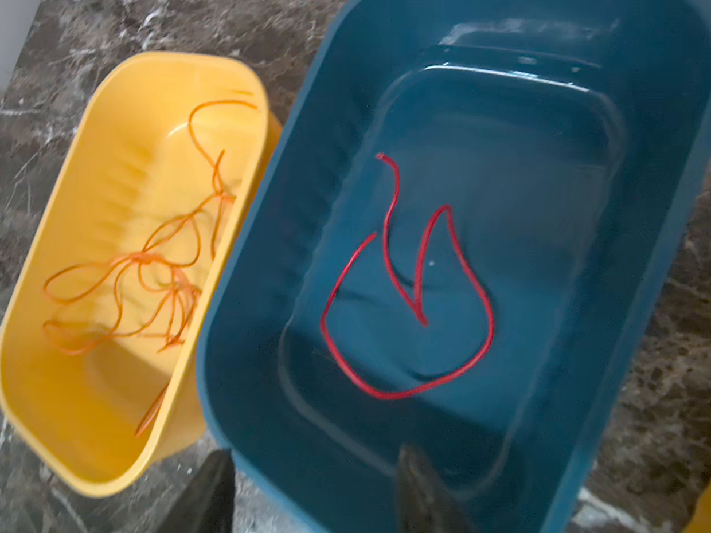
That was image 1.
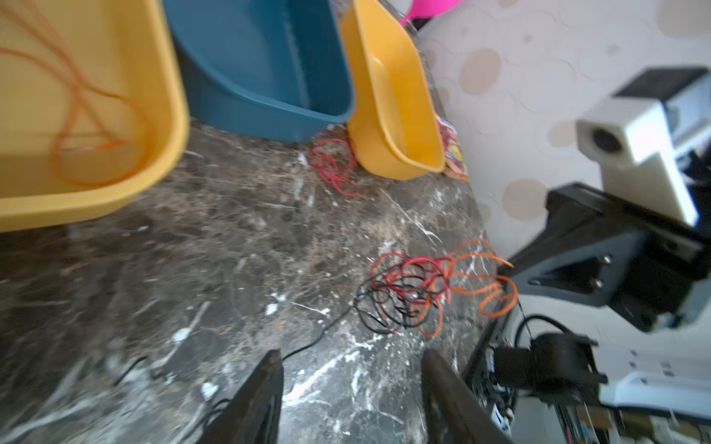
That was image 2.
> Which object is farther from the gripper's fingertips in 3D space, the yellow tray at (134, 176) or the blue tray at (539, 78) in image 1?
The yellow tray.
